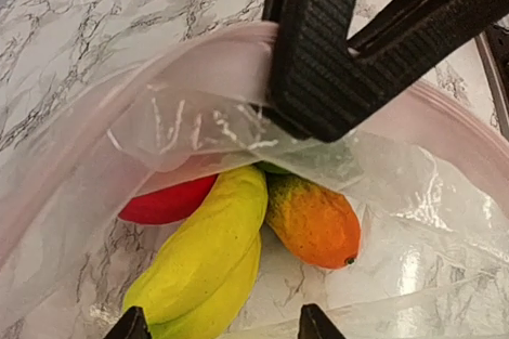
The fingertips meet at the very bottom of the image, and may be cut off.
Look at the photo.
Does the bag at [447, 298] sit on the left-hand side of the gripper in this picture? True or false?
false
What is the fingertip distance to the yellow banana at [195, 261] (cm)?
7.7
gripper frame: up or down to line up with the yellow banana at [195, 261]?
down
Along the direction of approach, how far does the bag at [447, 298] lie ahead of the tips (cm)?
8.6
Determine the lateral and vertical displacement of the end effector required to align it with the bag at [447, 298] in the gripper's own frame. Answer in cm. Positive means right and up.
[17.1, -11.8]
